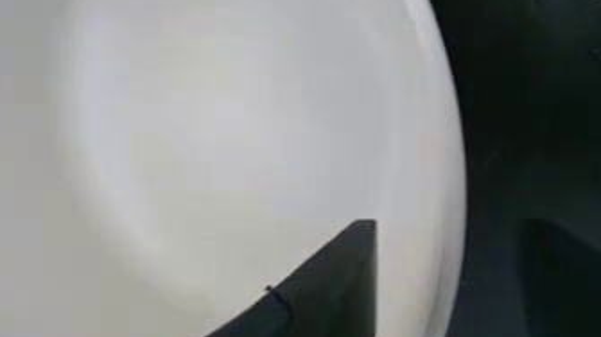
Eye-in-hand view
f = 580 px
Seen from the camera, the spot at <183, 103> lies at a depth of 7.8 inches.
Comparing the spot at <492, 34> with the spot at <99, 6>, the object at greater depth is the spot at <99, 6>.
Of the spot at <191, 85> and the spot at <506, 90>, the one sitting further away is the spot at <191, 85>.
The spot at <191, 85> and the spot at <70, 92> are 1.6 inches apart.
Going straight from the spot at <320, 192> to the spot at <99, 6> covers 3.6 inches.
